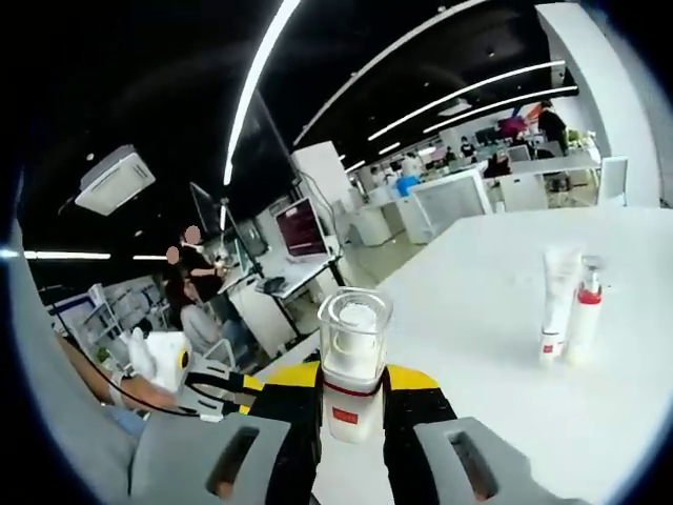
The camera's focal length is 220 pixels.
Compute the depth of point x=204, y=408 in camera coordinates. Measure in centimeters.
~18.3 cm.
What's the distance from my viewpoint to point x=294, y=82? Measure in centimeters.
~212.9 cm.
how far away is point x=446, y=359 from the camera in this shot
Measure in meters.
~0.346 m.
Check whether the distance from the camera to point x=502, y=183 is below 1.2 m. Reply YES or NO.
NO.
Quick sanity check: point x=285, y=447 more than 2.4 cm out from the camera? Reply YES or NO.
YES.
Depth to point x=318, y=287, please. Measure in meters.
~2.196 m.
